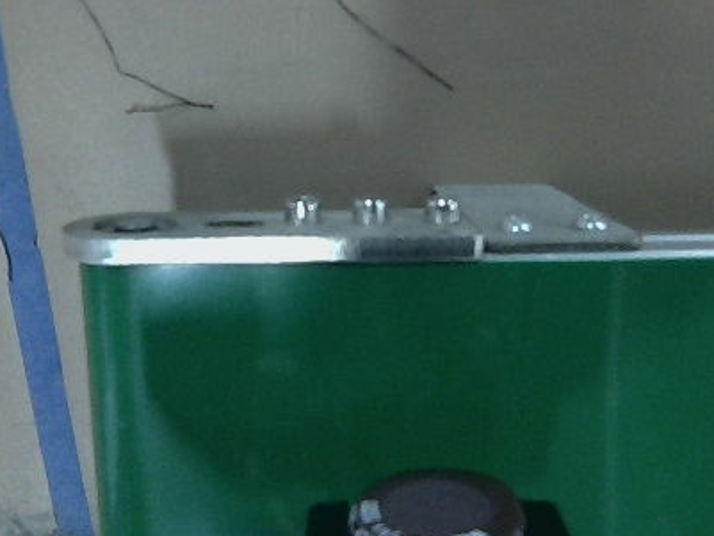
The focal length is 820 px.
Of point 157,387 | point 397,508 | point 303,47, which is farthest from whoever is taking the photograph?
point 303,47

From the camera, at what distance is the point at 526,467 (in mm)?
175

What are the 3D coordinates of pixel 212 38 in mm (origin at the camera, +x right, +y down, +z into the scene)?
(-38, -61, 218)

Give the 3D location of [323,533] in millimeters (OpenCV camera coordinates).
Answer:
(-6, 46, 145)

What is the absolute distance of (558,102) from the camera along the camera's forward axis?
0.23 m

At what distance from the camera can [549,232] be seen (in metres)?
0.17

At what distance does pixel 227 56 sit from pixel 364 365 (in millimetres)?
99

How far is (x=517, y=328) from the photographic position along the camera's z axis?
0.552 feet

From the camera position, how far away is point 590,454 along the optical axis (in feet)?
0.58

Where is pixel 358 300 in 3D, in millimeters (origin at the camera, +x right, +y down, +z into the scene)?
(0, 6, 164)

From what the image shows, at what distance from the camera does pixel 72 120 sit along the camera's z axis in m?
0.22

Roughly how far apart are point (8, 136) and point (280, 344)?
4.27 inches

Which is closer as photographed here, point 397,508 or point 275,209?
point 397,508

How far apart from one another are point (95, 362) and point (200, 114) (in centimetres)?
8.3

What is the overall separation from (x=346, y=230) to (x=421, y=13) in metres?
0.09

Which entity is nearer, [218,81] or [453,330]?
[453,330]

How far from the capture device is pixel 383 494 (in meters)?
0.13

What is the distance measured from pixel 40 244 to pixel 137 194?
1.20 inches

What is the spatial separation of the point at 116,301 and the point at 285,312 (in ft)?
0.11

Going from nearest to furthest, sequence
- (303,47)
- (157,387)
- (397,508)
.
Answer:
(397,508) < (157,387) < (303,47)

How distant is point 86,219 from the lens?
0.730ft

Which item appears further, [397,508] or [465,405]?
[465,405]

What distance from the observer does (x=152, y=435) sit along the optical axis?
0.17 metres
